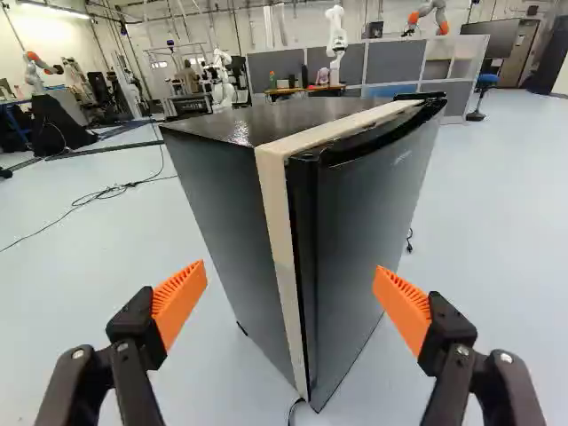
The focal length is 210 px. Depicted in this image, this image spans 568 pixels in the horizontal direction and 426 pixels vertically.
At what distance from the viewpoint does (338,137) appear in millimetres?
262

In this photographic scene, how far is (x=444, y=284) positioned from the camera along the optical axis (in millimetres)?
1008

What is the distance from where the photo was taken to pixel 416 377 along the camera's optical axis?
71.1 centimetres

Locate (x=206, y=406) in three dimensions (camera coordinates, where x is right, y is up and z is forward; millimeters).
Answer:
(-286, -597, 680)

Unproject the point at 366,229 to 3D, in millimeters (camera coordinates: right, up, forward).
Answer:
(125, -11, 365)

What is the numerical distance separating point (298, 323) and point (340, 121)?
36.2cm

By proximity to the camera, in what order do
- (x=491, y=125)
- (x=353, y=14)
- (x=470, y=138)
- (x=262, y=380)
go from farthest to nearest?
(x=353, y=14) → (x=491, y=125) → (x=470, y=138) → (x=262, y=380)

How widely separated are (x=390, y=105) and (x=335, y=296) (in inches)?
15.45

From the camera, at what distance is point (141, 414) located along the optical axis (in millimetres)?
76

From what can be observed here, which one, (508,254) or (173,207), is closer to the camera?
(508,254)

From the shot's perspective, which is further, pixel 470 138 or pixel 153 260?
pixel 470 138

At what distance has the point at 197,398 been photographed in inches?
27.51

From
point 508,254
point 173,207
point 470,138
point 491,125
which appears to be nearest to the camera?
point 508,254

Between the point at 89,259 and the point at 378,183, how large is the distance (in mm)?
1776

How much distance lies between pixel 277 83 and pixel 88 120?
587.8 cm

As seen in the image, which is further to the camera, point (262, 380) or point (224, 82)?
point (224, 82)

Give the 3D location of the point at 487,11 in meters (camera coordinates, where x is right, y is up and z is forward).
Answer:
(5.487, 5.998, 5.576)

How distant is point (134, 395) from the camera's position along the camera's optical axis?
0.267 ft

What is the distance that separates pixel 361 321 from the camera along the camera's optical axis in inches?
23.65

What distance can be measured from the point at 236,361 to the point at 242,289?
1.338 feet

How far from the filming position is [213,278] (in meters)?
1.128

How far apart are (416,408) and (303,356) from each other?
1.584ft

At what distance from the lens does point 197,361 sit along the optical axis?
793 millimetres
